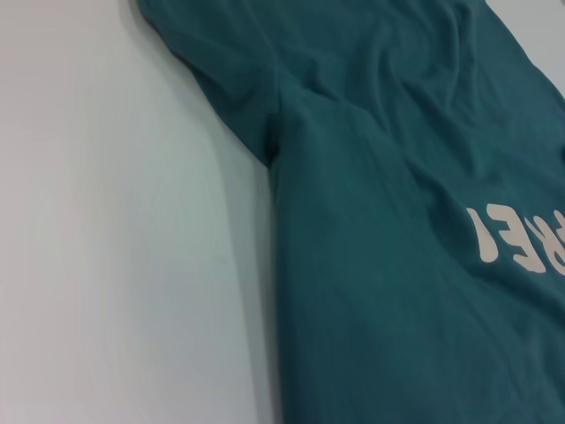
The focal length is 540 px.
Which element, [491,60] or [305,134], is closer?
[305,134]

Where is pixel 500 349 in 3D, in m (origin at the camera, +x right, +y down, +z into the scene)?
(0.116, 0.069, 0.280)

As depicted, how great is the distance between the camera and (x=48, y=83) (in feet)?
0.783

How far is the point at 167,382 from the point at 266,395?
39 mm

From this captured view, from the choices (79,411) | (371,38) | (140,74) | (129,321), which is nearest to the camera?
(79,411)

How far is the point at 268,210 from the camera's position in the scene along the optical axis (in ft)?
0.862

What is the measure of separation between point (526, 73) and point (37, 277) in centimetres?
55.8

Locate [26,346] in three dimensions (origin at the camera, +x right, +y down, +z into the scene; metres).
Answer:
(-0.079, 0.041, 0.170)

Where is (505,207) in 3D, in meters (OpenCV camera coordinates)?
(0.163, -0.006, 0.386)

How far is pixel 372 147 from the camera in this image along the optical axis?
309mm

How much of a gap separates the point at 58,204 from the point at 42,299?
0.133ft

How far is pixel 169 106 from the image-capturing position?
0.887 feet

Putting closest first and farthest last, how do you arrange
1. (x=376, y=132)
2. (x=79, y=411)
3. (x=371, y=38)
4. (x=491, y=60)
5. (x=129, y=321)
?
(x=79, y=411) → (x=129, y=321) → (x=376, y=132) → (x=371, y=38) → (x=491, y=60)

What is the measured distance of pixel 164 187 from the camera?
0.237 m

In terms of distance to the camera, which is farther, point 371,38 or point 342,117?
point 371,38

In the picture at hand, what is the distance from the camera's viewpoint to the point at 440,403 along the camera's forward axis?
0.760 feet

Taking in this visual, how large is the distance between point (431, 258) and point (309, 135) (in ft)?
0.305

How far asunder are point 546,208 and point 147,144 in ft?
1.049

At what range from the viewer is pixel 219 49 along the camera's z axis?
0.308 meters

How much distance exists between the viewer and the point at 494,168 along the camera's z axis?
0.411m

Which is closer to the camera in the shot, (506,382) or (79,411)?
(79,411)

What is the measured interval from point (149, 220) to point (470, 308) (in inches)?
6.82

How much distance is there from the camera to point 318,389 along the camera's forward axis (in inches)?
8.25
